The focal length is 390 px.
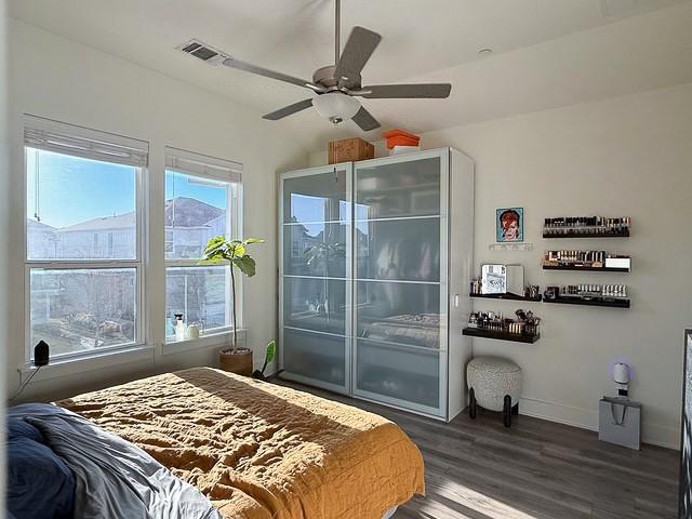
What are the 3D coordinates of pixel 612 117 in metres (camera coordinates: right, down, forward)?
(2.13, -1.14, 3.15)

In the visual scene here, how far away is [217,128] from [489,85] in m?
2.43

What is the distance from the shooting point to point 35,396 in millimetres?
2600

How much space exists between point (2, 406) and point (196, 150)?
11.7ft

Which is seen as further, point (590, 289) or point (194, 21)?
point (590, 289)

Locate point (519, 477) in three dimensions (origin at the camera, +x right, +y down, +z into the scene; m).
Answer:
(1.11, 1.40, 2.52)

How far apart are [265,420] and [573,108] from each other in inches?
133

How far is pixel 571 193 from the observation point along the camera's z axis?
3.32m

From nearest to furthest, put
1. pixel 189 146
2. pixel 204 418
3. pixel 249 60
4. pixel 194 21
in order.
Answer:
pixel 204 418 < pixel 194 21 < pixel 249 60 < pixel 189 146

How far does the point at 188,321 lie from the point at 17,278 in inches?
53.6

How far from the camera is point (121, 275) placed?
3119 millimetres

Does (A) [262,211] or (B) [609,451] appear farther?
(A) [262,211]

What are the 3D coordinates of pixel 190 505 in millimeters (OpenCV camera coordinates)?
(-518, 821, 1312)

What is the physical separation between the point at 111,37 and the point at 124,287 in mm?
1805

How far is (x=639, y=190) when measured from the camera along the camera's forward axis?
304cm

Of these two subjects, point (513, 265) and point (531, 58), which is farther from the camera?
point (513, 265)

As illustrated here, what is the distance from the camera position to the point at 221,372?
287 centimetres

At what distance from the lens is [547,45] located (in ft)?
8.73

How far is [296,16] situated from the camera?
94.7 inches

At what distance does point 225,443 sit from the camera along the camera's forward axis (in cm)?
182

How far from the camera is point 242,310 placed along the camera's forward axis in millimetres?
4027

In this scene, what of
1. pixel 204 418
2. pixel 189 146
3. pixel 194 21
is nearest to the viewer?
pixel 204 418

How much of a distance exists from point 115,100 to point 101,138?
332 mm
